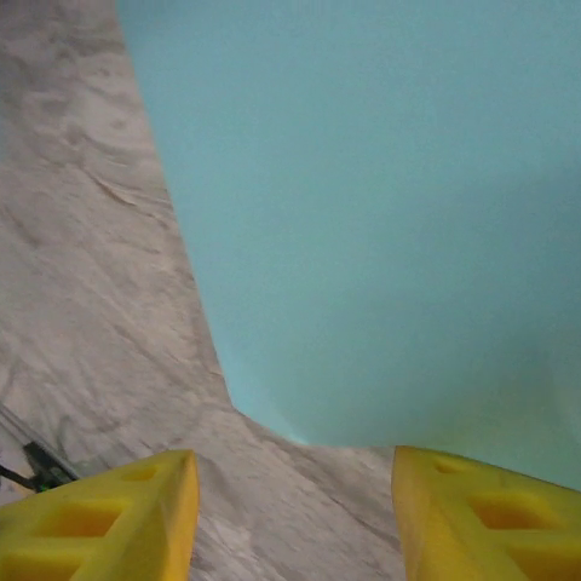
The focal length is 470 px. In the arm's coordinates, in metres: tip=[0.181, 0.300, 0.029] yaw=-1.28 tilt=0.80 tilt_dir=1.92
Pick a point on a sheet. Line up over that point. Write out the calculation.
Sheet: at (423, 206)
Spot straight below the gripper: (346, 429)
Gap right in the picture ≈ 0.013 m
Gap up in the picture ≈ 0.054 m
Picture right, in the arm's axes = (cos(yaw), sin(yaw)) = (cos(-1.28), sin(-1.28)) = (0.287, -0.958)
Picture up, in the arm's axes = (-sin(yaw), cos(yaw)) = (0.958, 0.287)
Move = gap right × picture right + gap up × picture up = 0.013 × (0.287, -0.958) + 0.054 × (0.958, 0.287) = (0.055, 0.003) m
New position = tip + move = (0.181, 0.300) + (0.055, 0.003) = (0.236, 0.303) m
Distance to move = √(0.055² + 0.003²) = 0.055 m
Lined up to begin with (within 0.02 m)? 0.055 ≥ 0.02, so no
